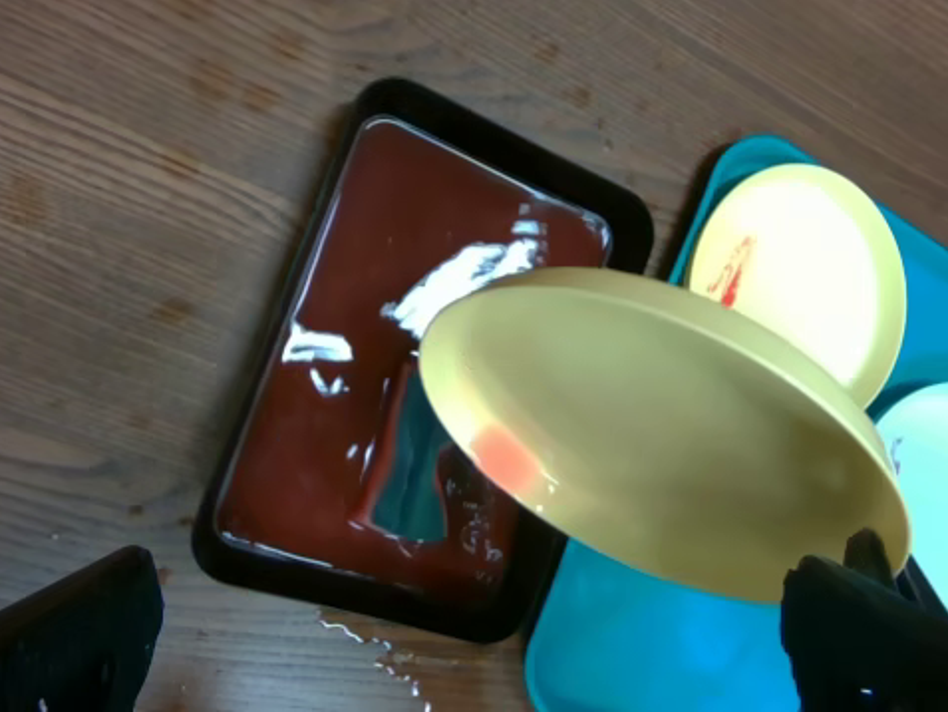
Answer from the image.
lateral/vertical alignment correction for the turquoise tray at (x=650, y=653)
Answer in cm. Digits only. Use signs: + is right and down.

[11.9, 29.6]

Fingertips to the held plate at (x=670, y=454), what's the distance in cm? Digits only.

18.5

Sideways, where's the glossy dark-red tray at (x=350, y=374) compared to the fingertips in cm? Digits only. Count right as positive.

-6.9

How far from the camera would you say the glossy dark-red tray at (x=350, y=374) is in cm? Digits only.

36.2

How far forward along the approach axis does the turquoise tray at (x=650, y=653) sit relative to the gripper's fingertips in cm? Digits only.

22.7

